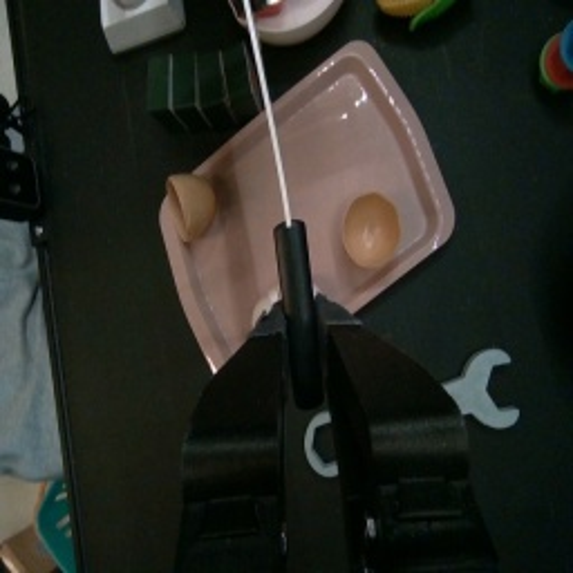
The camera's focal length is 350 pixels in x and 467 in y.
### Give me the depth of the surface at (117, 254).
0.320 m

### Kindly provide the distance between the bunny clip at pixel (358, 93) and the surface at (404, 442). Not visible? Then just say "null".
null

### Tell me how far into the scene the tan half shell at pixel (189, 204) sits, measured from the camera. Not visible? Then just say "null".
0.275 m

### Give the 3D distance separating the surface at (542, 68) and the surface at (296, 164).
0.195 m

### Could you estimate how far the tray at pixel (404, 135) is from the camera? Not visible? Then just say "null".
0.281 m

